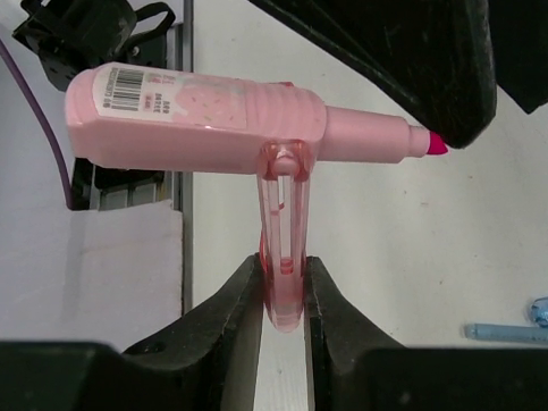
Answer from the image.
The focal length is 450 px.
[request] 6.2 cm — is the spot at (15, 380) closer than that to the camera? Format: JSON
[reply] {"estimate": true}
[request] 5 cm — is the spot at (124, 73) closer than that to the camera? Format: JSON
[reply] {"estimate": false}
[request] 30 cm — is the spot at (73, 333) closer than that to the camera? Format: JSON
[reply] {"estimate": false}
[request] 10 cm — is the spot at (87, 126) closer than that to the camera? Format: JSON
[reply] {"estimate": true}
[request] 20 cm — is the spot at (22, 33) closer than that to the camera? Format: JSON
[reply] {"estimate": false}
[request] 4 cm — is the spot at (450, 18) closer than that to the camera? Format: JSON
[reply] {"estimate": false}
